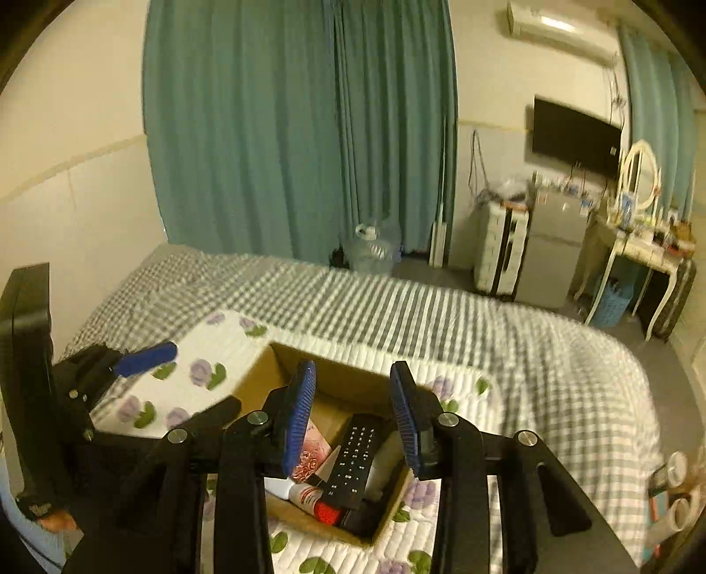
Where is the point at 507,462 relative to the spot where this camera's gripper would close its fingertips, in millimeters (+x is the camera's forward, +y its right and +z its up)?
(-69, 45, -13)

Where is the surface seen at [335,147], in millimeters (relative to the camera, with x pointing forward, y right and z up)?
(1957, -139, 1201)

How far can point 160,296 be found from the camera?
506mm

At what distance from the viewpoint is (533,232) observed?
1.369 m

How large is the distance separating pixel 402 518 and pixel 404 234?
7.014 feet

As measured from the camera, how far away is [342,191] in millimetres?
2200

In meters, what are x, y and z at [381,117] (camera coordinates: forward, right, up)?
(1.799, 0.228, 1.405)

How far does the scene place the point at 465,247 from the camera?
202.2cm

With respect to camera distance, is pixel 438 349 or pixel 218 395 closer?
pixel 218 395

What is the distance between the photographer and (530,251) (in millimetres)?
1432

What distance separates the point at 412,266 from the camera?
7.211 ft

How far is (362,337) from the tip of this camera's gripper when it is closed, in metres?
0.353

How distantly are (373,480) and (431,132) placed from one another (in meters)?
2.124

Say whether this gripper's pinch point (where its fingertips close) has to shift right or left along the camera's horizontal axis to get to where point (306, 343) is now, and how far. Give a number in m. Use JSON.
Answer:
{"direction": "left", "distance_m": 0.083}

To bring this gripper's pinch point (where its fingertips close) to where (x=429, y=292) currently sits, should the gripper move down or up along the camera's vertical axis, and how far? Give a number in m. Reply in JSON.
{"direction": "up", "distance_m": 0.044}

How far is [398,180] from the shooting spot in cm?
202.7

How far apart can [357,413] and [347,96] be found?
88.10 inches

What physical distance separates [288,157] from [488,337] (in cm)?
150.8

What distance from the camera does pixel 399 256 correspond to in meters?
2.087

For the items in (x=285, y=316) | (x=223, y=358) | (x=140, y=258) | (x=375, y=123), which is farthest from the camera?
(x=375, y=123)

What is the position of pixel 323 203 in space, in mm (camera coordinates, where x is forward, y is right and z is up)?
(1956, -219, 696)

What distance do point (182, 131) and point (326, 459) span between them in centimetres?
123.4

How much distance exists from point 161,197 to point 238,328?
75.2 cm

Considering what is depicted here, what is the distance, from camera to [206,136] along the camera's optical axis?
0.947 meters

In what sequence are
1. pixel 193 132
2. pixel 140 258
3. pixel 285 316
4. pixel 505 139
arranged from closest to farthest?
pixel 285 316, pixel 140 258, pixel 193 132, pixel 505 139

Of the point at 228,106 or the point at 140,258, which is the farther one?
the point at 228,106

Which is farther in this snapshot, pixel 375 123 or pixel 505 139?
pixel 375 123
